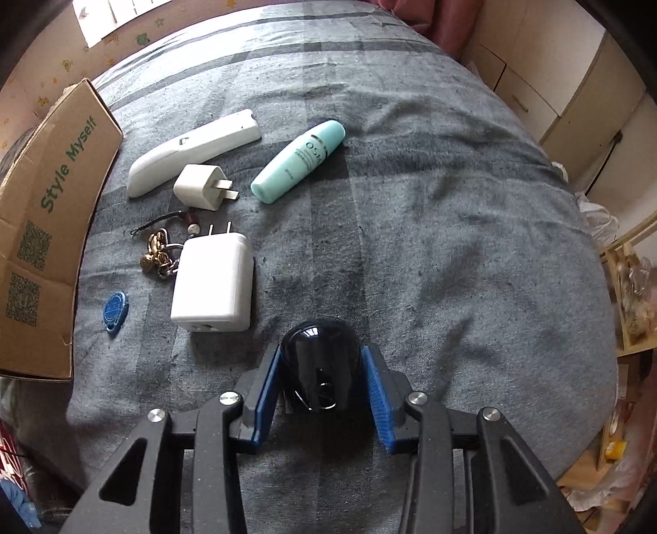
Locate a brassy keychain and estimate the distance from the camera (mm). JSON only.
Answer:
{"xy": [159, 252], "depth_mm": 144}

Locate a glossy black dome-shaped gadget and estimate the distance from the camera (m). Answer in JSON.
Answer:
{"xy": [318, 369], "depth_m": 0.098}

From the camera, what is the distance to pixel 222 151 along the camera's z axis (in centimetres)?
17.7

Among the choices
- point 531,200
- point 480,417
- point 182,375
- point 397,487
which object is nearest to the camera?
point 480,417

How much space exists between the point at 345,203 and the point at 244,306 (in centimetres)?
8.6

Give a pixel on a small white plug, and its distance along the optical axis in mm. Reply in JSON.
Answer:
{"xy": [201, 186], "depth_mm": 141}

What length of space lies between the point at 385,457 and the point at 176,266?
6.55 inches

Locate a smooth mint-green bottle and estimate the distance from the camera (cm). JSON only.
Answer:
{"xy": [299, 159], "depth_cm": 15.2}

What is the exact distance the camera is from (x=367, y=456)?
0.10 meters

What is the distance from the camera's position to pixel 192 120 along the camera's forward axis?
0.20m

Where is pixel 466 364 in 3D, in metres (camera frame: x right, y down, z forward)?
(0.075, 0.042, 0.114)

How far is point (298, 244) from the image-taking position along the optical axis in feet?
0.47

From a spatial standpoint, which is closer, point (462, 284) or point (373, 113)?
point (462, 284)

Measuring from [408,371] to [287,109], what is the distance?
0.764 ft

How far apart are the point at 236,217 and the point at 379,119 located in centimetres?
14.5

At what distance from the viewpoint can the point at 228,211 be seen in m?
0.16

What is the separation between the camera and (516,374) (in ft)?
0.35

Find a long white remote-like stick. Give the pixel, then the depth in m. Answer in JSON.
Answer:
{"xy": [193, 149], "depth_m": 0.168}

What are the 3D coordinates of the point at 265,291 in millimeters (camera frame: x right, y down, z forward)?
(-32, 4, 136)

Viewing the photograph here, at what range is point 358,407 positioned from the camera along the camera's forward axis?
0.366 ft

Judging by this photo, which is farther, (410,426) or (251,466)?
(251,466)

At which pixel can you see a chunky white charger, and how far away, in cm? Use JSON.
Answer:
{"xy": [212, 282], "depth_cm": 12.0}

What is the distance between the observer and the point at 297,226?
14.8cm
